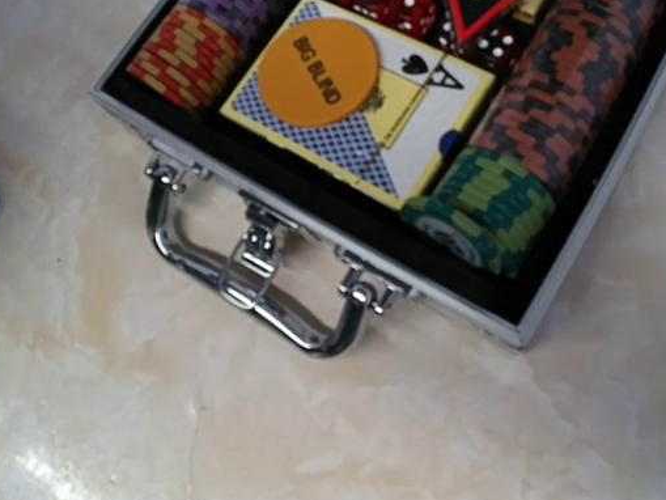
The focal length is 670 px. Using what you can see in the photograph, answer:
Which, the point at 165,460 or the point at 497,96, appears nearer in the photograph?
the point at 497,96

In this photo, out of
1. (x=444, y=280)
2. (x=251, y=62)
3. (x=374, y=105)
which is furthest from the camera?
(x=251, y=62)

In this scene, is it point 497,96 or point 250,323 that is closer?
point 497,96

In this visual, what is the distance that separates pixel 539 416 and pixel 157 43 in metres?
0.205

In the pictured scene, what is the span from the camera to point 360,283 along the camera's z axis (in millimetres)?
230

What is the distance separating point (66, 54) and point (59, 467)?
8.06 inches

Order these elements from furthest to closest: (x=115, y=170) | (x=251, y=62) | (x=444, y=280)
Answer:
(x=115, y=170), (x=251, y=62), (x=444, y=280)

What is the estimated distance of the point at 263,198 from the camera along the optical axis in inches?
9.51

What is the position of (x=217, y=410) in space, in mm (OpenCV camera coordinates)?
(-45, 63, 256)

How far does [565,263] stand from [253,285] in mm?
116

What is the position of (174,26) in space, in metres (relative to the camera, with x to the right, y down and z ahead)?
(-0.065, -0.090, 0.259)

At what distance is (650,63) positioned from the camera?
0.223 meters

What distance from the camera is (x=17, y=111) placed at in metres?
0.324

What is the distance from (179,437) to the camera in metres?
0.257

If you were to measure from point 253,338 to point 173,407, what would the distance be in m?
0.043

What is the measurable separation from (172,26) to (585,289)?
192 millimetres

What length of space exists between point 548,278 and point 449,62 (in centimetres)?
9.3

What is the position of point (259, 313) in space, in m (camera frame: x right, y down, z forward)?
(-0.028, 0.024, 0.254)

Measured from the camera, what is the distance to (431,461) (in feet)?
0.766

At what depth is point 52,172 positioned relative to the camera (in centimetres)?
30.7

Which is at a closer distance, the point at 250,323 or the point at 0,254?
the point at 250,323

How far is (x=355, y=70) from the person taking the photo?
25.2 cm

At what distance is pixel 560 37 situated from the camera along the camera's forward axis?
0.221 metres
